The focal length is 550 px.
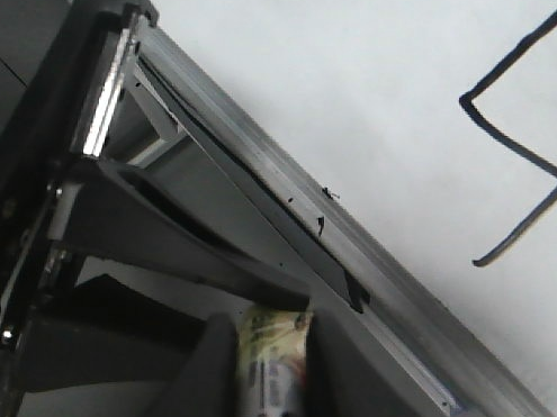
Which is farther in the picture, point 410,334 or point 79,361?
point 410,334

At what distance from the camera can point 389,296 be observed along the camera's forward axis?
0.764 ft

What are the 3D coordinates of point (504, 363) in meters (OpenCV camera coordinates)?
(0.085, 0.059, 0.211)

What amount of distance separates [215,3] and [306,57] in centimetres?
6.4

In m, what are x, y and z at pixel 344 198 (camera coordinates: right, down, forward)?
(0.029, -0.004, 0.243)

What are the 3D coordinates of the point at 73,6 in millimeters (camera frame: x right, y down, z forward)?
(-58, -57, 157)

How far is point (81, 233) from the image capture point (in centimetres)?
14.0

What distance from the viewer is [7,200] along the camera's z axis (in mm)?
142

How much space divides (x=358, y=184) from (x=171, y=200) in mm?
106

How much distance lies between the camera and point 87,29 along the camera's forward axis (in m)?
0.16

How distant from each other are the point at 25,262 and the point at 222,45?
167 mm

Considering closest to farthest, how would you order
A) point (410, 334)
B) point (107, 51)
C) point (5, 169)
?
1. point (5, 169)
2. point (107, 51)
3. point (410, 334)

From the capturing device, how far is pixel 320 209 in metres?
0.25

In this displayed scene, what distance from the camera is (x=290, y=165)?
25.8 cm

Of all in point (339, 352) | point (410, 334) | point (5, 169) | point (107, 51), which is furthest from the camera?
point (410, 334)

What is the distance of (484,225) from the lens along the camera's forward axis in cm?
20.4

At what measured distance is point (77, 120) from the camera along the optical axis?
0.16 meters

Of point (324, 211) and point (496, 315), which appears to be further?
point (324, 211)

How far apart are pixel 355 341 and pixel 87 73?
6.16 inches

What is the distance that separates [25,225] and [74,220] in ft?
0.07

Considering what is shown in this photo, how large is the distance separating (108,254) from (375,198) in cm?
12.6

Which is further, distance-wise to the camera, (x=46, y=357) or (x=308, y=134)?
(x=308, y=134)

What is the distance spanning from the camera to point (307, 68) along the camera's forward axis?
241mm
